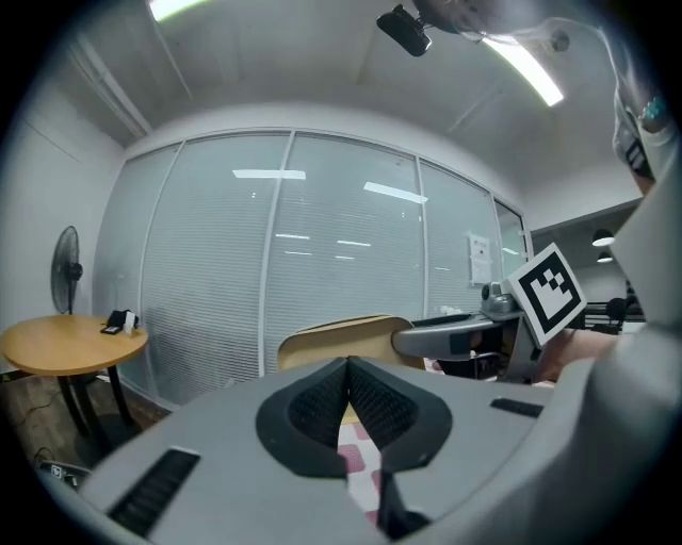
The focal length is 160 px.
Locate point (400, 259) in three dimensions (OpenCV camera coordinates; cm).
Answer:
(38.5, -10.8, 105.8)

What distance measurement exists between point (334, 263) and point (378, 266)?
11.46 inches

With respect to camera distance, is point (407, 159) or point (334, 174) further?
point (407, 159)

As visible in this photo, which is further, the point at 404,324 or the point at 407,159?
the point at 407,159

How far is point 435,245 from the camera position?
112.2cm

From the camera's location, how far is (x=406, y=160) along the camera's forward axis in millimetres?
1167

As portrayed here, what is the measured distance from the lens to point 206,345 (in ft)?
2.59

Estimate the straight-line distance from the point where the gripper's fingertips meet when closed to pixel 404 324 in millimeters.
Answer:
77

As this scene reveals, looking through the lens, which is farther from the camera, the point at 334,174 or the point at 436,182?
the point at 436,182

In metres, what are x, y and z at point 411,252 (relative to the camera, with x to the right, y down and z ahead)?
(0.482, -0.157, 1.079)

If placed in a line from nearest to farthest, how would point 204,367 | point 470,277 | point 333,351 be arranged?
point 333,351, point 204,367, point 470,277

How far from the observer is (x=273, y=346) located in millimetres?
868

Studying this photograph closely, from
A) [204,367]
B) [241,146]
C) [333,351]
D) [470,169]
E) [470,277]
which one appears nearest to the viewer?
[333,351]

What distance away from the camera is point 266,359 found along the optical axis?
853 mm

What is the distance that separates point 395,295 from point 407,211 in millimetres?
631

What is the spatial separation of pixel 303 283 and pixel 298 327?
26.1 cm

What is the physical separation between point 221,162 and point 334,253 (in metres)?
1.14

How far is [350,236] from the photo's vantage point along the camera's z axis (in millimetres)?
1010

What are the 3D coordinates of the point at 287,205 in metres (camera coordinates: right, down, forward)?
(-0.362, -0.445, 0.955)

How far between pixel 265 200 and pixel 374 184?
2.523 ft

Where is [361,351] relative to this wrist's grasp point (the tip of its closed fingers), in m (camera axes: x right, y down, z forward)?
(0.010, 0.024, 0.042)

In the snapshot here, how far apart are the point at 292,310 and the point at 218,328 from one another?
48.9 cm

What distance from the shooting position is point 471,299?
1149 millimetres

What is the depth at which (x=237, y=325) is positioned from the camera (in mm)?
840

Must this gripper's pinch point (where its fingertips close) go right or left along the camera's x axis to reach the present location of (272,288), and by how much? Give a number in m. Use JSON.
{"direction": "left", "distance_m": 0.428}

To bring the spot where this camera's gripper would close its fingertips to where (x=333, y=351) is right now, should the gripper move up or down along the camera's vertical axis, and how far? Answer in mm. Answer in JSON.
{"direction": "down", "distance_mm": 22}

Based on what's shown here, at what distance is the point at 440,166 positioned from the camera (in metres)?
1.21
